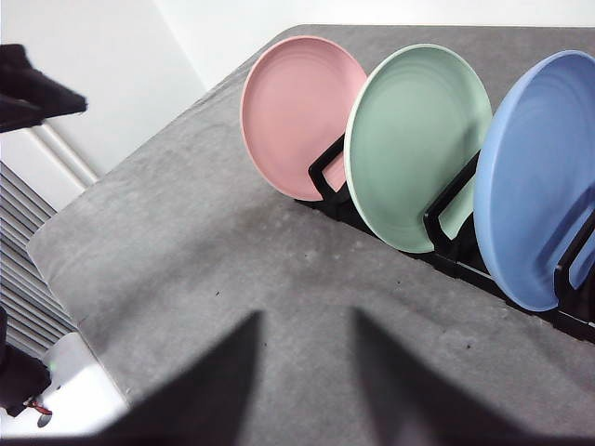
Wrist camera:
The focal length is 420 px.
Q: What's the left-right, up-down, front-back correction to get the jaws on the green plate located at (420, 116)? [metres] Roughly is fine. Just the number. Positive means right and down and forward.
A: +0.12, -0.02, +0.33
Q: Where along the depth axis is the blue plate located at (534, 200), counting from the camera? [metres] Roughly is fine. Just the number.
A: 0.35
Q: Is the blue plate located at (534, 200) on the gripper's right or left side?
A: right
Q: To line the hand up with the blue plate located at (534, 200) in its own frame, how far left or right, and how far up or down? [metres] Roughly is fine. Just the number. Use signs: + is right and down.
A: +0.19, +0.04
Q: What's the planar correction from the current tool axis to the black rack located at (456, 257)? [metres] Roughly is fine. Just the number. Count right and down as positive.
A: +0.15, +0.11
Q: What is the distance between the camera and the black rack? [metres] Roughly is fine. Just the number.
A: 0.41
